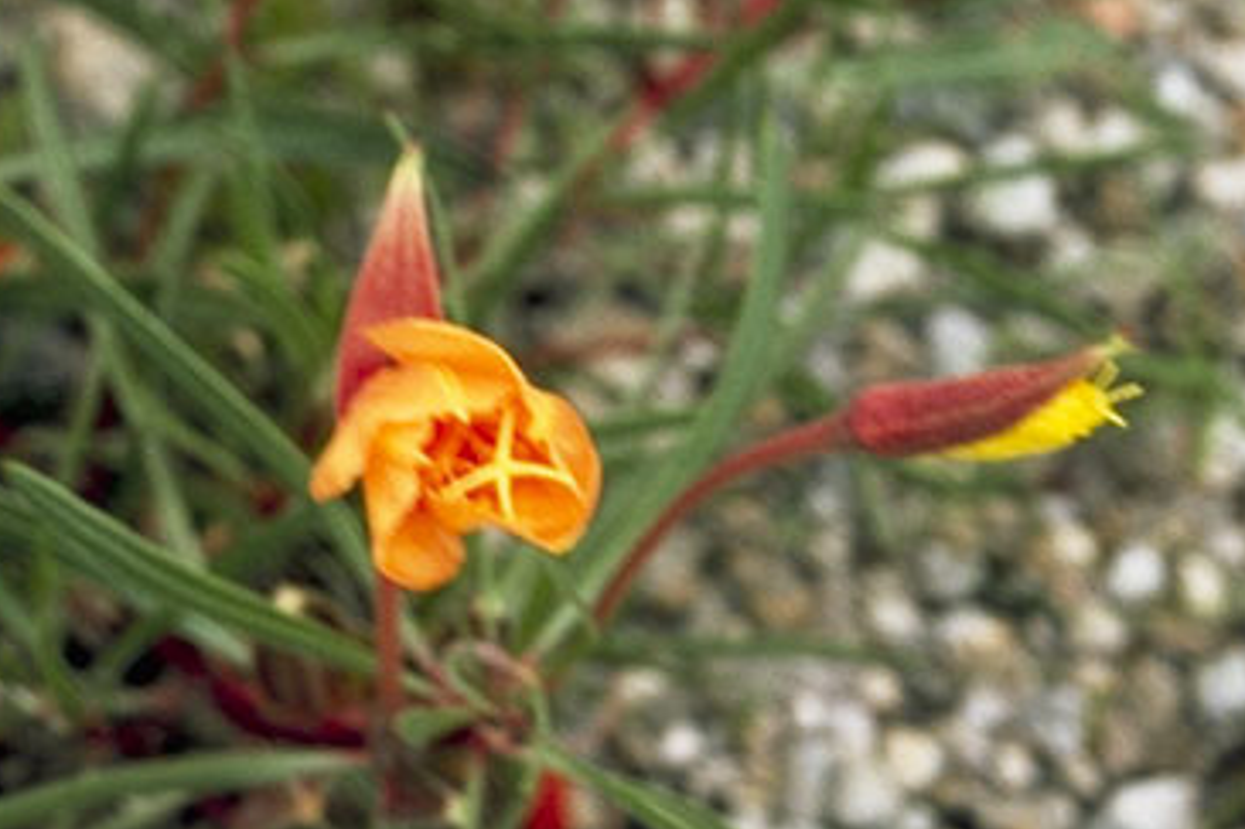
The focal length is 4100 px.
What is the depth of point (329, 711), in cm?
43.0
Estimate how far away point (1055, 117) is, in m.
0.555
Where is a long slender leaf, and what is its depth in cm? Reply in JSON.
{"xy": [18, 813], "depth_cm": 38.7}
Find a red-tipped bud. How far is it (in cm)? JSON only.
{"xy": [994, 407], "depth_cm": 34.6}
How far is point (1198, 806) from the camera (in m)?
0.509
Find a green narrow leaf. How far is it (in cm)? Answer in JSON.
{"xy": [18, 516], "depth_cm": 39.4}
